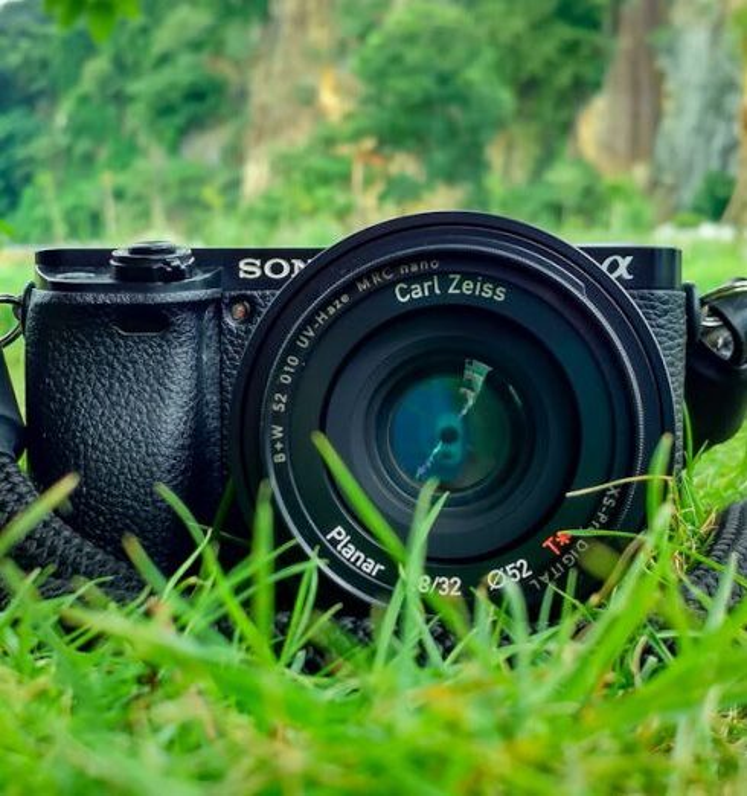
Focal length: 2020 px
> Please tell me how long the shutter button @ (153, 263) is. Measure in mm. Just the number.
14
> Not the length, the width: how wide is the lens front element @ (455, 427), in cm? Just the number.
2.0
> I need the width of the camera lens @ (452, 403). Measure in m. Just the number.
0.061
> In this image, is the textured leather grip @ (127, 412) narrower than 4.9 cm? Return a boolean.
True
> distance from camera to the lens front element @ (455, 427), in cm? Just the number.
33.4
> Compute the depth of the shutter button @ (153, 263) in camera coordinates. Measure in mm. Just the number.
338
